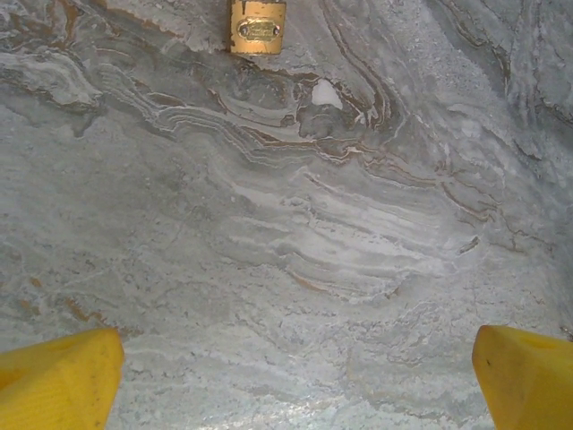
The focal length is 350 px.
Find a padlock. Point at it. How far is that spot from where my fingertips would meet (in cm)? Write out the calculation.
Where the fingertips would meet: pixel (292, 345), depth ≈ 9.3 cm
Padlock: pixel (257, 25), depth ≈ 17.4 cm
Ahead = object depth - fingertip depth = 17.4 - 9.3 = 8.1 cm
Right of the fingertips ≈ -1.6 cm
Down from the fingertips ≈ -12.9 cm
Straight-line distance = √(ahead² + right² + down²) = √(8.1² + (-1.6)² + (-12.9)²) = 15.3 cm
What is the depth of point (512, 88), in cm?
30.9
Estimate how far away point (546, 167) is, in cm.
31.7
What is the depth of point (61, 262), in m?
0.138
